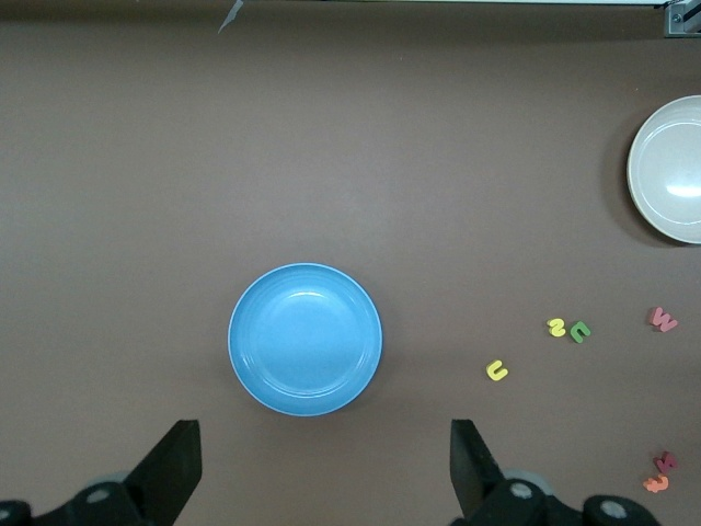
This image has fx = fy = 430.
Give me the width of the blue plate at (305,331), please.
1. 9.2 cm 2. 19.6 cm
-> 2
